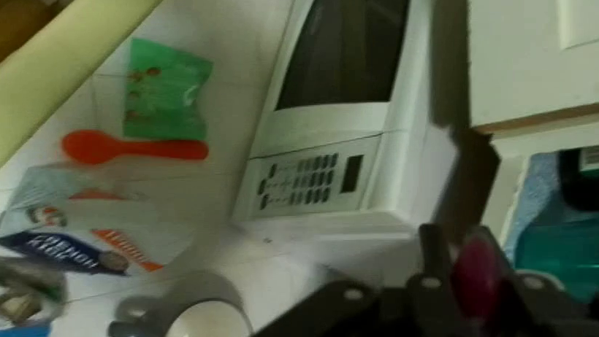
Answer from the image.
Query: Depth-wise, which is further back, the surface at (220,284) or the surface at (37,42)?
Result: the surface at (220,284)
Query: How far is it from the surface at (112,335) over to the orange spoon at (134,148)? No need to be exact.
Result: 19 cm
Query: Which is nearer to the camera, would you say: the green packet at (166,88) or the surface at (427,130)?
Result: the surface at (427,130)
